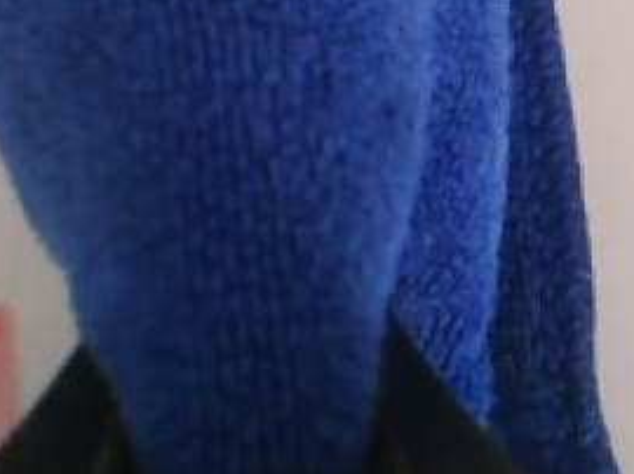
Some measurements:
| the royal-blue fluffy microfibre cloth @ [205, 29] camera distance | 8.6cm |
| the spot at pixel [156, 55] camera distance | 8.7cm |
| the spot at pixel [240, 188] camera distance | 8.8cm |
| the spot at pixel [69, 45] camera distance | 8.8cm |
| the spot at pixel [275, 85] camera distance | 8.8cm |
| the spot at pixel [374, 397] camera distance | 9.3cm |
